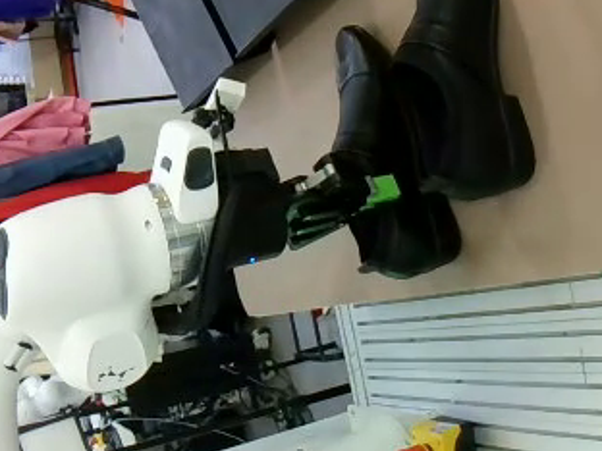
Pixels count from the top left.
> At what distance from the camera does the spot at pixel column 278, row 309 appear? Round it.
The camera is 1.1 metres from the spot at pixel column 278, row 309.
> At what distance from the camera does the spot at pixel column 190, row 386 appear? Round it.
The camera is 3.1 metres from the spot at pixel column 190, row 386.
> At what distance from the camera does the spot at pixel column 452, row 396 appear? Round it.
The camera is 0.9 metres from the spot at pixel column 452, row 396.
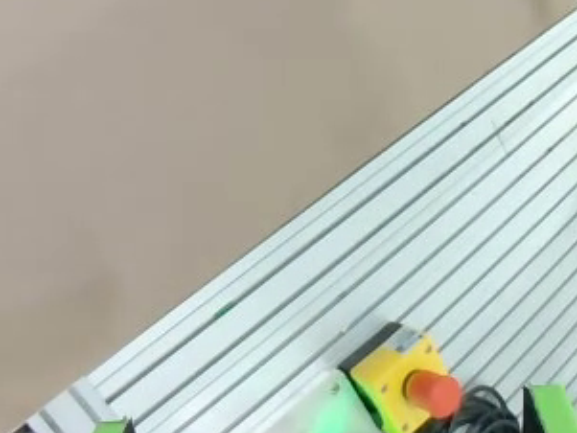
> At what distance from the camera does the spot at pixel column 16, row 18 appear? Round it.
The camera is 0.4 metres from the spot at pixel column 16, row 18.
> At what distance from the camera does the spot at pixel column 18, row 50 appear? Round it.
The camera is 0.4 metres from the spot at pixel column 18, row 50.
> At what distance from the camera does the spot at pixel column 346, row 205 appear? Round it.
The camera is 0.6 metres from the spot at pixel column 346, row 205.
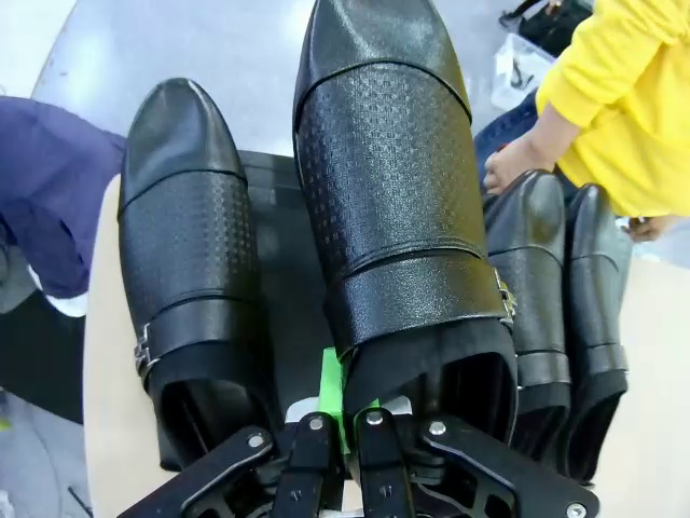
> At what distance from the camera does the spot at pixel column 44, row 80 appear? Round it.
The camera is 1.1 metres from the spot at pixel column 44, row 80.
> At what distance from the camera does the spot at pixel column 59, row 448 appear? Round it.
The camera is 1.0 metres from the spot at pixel column 59, row 448.
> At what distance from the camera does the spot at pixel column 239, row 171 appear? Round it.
The camera is 0.2 metres from the spot at pixel column 239, row 171.
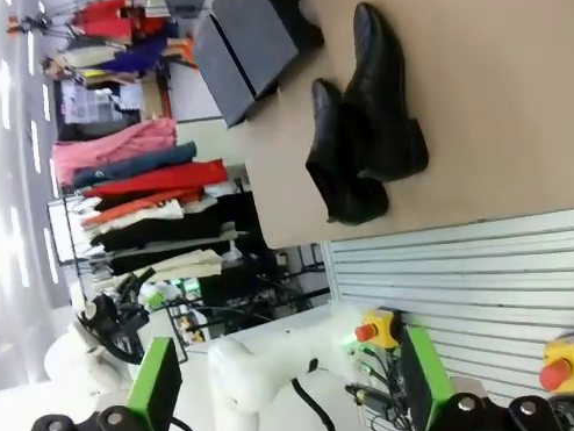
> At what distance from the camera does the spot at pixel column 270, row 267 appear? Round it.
The camera is 3.4 metres from the spot at pixel column 270, row 267.
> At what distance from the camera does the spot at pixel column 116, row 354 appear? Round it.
The camera is 0.8 metres from the spot at pixel column 116, row 354.
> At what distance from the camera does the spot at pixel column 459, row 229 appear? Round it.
The camera is 0.7 metres from the spot at pixel column 459, row 229.
